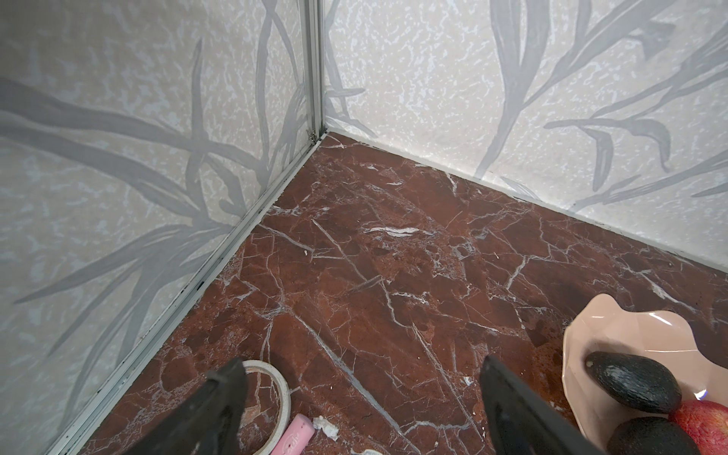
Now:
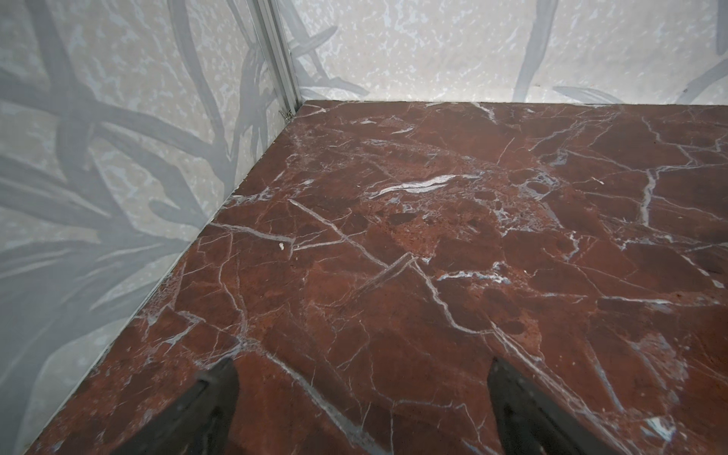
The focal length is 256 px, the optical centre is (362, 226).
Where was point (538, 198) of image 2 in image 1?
[460, 258]
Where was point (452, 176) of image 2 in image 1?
[416, 230]
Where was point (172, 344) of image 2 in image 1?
[240, 299]
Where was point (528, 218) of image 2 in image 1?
[450, 269]
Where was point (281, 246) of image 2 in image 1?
[305, 252]
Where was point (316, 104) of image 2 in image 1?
[337, 137]
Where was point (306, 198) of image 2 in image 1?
[323, 221]
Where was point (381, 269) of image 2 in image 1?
[363, 281]
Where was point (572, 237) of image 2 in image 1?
[468, 286]
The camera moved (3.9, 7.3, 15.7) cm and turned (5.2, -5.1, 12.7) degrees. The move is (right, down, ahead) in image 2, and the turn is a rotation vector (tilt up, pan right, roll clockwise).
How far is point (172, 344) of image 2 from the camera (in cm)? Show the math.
Match in image 1: (240, 299)
Lens distortion: small, but non-square pixels can throw off triangulation
Estimated depth: about 20.0 cm
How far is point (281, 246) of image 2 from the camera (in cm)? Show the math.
Match in image 1: (305, 252)
Lens distortion: small
Corrected for the turn = (305, 252) rotated by (-5.2, 5.1, -12.7) degrees = (337, 284)
Parallax in x = 337 - 281 = 56 px
Pixels from centre = 337 - 362 = -25 px
Depth = (focal length * move right - pixels from centre * move ahead) / parallax = (256 * 3.9 - (-25) * 15.7) / 56 = (998.4 - (-392.5)) / 56 = 1390.9 / 56 = 24.8 cm
